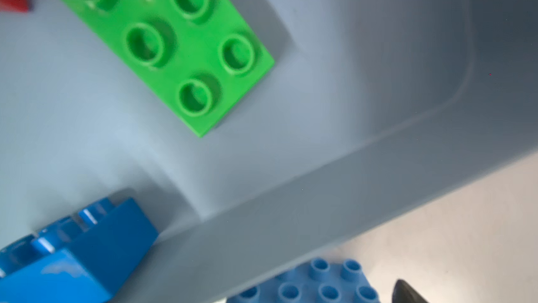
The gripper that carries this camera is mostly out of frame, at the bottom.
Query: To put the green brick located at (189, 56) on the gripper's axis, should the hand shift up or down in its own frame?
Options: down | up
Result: up
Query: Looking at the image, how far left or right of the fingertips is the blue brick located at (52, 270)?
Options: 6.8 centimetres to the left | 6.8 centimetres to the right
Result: 6.8 centimetres to the left
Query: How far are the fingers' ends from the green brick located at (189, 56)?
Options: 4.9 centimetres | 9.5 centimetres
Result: 9.5 centimetres
